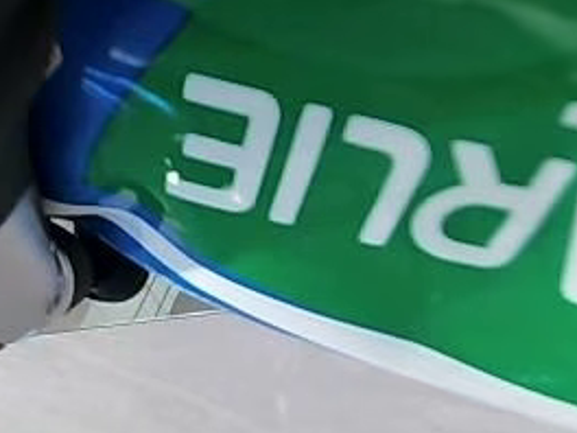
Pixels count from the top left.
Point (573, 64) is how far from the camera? about 3.4 inches
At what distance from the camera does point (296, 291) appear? about 3.6 inches
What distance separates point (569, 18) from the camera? about 3.4 inches
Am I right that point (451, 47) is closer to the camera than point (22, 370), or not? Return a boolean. true
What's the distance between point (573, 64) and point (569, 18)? about 0.2 inches
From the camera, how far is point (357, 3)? about 3.5 inches
